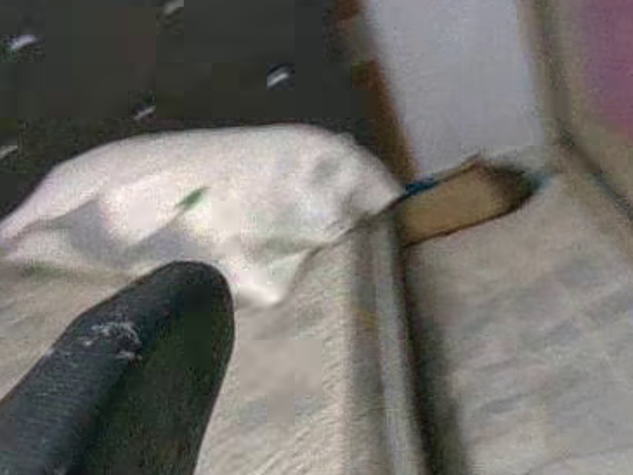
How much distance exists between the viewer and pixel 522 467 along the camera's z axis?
3.261 feet

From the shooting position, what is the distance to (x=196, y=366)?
9.3 centimetres

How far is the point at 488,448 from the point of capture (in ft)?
3.459

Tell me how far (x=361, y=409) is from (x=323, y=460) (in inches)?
2.61

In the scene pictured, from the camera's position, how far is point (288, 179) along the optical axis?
101.2 centimetres

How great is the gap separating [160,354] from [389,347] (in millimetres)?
743

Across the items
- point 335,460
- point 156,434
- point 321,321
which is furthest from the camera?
point 321,321

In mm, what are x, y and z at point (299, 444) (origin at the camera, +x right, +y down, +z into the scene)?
(-17, 205, 699)

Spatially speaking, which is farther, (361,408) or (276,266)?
(276,266)

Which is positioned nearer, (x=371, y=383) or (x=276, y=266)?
(x=371, y=383)

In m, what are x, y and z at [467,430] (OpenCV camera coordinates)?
(0.241, 0.310, 1.100)

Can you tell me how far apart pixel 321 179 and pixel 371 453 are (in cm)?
46.8

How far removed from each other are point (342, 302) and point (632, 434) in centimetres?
47.9

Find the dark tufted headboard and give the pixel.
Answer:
(61,49)

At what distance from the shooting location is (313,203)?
3.238ft

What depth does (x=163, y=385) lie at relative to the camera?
0.080m

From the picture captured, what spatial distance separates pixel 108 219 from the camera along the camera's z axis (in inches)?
45.89

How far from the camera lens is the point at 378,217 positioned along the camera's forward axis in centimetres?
107.1
